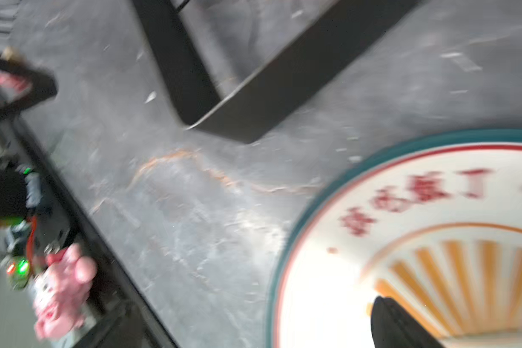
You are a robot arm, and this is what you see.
how far is the plate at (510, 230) in front of gripper along the direction its pointing
Tell me briefly.
=> 3.5 centimeters more.
Is the plate located at the right of the gripper, in this picture? Return a boolean.
=> True
